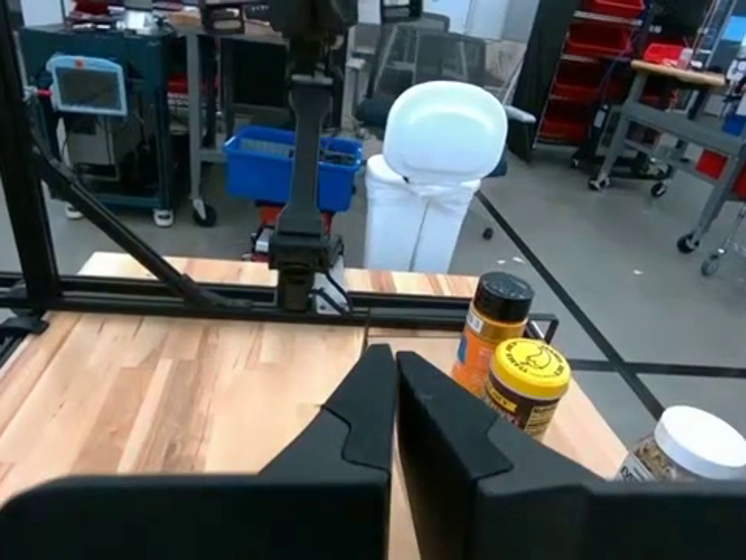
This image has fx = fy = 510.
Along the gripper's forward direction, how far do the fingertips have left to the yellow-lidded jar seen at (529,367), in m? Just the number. 0.183
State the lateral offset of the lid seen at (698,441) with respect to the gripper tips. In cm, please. right by 18.4
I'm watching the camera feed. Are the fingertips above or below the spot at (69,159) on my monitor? below
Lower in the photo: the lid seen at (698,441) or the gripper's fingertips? the lid seen at (698,441)
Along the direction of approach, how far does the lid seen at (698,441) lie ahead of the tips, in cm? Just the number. 13.4
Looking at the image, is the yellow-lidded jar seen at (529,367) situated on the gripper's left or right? right
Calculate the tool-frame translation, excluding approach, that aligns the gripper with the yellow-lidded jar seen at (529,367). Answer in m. right by 0.103, then down by 0.105
